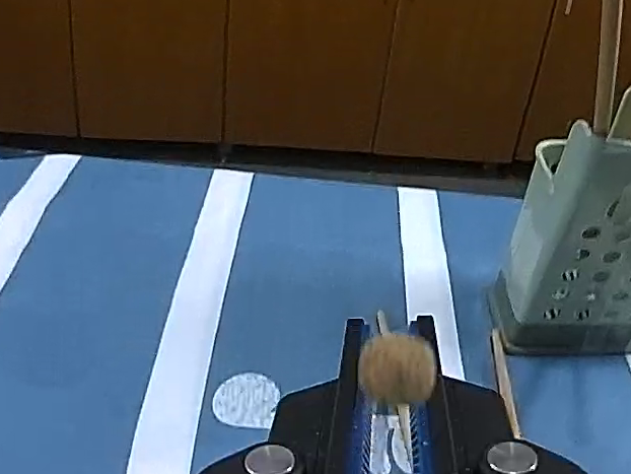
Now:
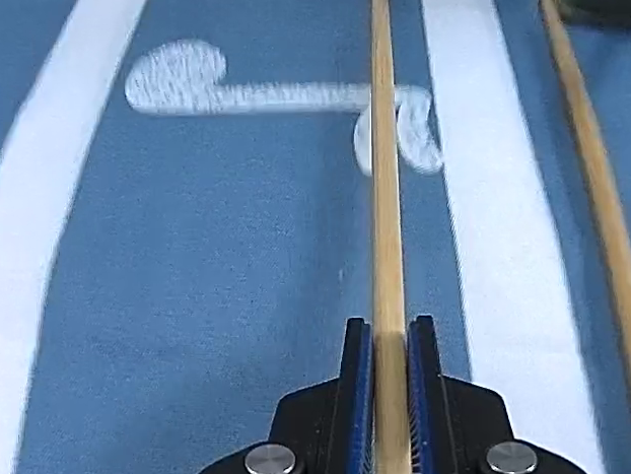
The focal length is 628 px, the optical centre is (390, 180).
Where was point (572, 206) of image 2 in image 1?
out of view
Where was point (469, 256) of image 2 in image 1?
out of view
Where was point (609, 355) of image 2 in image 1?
out of view
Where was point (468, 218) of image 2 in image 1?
out of view
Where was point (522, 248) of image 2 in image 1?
out of view
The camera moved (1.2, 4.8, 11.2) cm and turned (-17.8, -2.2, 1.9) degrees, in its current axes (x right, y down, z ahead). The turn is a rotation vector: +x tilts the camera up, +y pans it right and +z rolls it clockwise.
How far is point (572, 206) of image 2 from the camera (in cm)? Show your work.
Match in image 1: out of view, so can't triangulate
Depth by eye ~ 17.2 cm
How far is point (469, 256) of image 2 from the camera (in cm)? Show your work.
Match in image 1: out of view, so can't triangulate
Depth by eye ~ 15.8 cm
